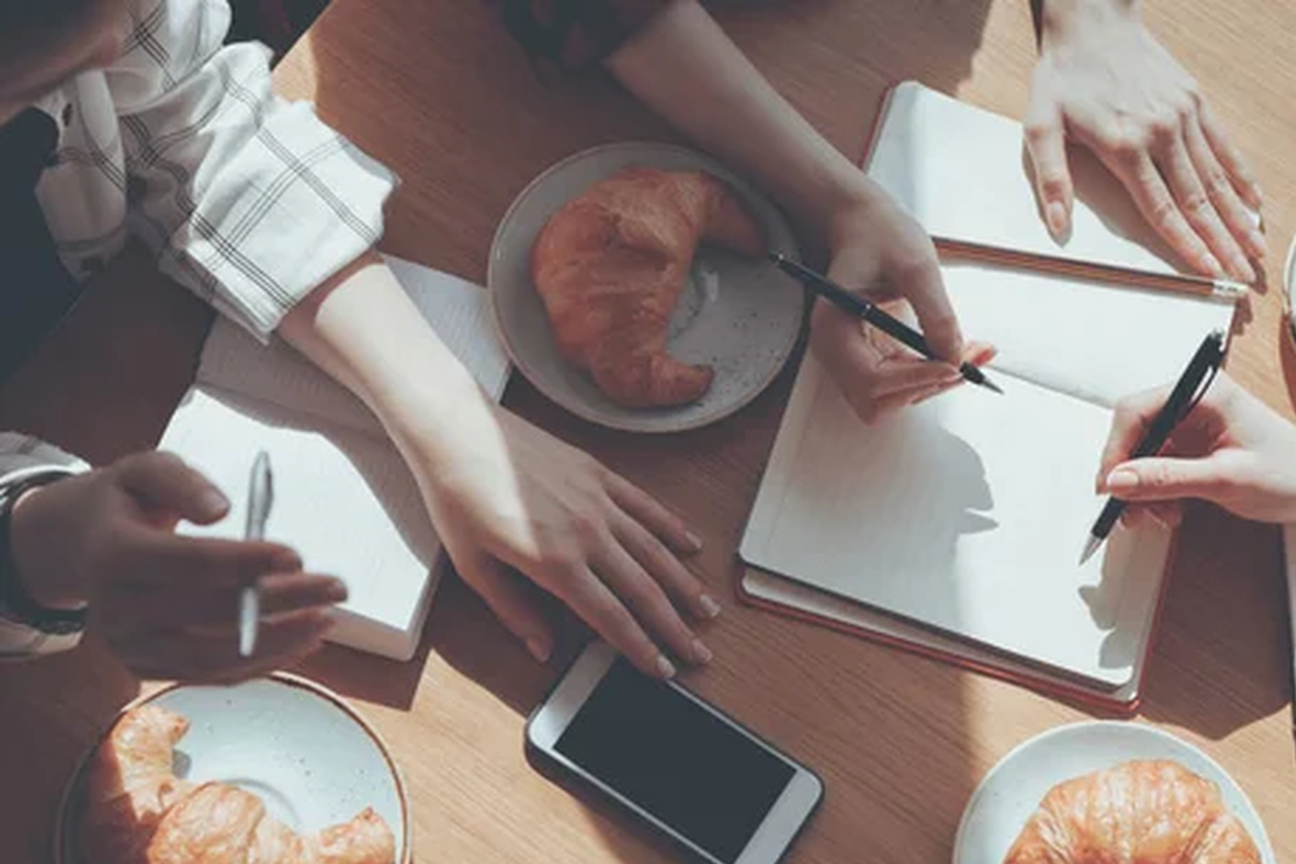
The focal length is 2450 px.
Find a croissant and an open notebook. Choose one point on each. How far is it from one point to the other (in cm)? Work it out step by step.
Croissant: at (216, 854), depth ≈ 103.2 cm
Open notebook: at (978, 456), depth ≈ 116.7 cm
Difference across the image ≈ 37.1 cm
Depth difference = 116.7 - 103.2 = 13.5 cm
Total distance = sqrt(difference across the image^2 + depth difference^2) = sqrt(37.1^2 + 13.5^2) = 39.5 cm
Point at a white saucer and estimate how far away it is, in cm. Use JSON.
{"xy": [295, 792], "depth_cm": 108.1}
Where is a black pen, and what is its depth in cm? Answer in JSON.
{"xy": [873, 317], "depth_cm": 113.3}
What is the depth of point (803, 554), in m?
1.137
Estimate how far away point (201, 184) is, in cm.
113.5
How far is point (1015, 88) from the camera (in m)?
1.240
